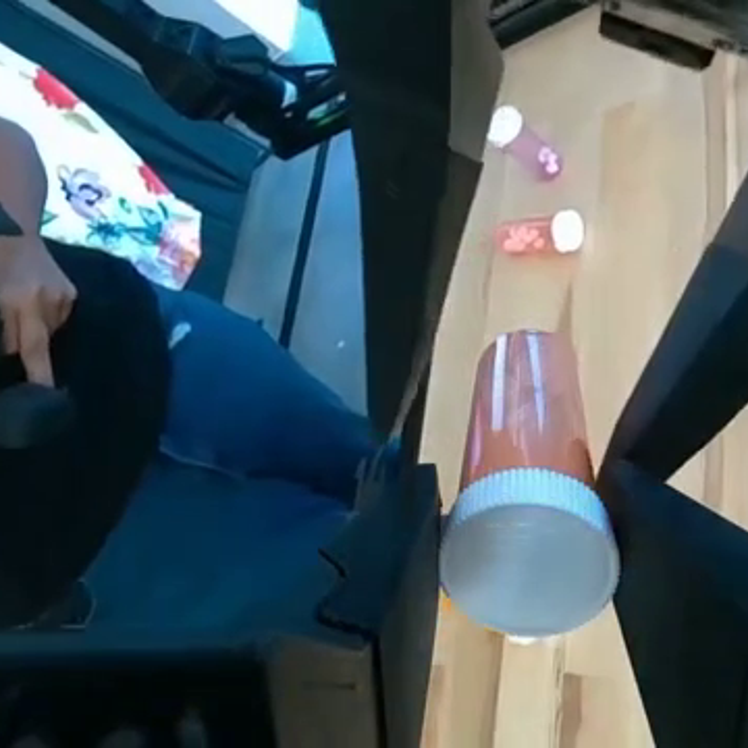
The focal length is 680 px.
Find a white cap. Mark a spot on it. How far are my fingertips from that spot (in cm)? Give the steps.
Where the fingertips would meet: at (528, 489), depth: about 10.9 cm
White cap: at (530, 562), depth: about 9.3 cm
Forward = object depth - fingertip depth = 9.3 - 10.9 = -1.6 cm
Right of the fingertips: about -0.1 cm
Down from the fingertips: about 0.7 cm
Total distance = sqrt(forward^2 + right^2 + down^2) = sqrt((-1.6)^2 + (-0.1)^2 + 0.7^2) = 1.7 cm
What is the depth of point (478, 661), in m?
0.415
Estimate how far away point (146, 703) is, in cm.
3.5
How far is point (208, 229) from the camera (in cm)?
240.0
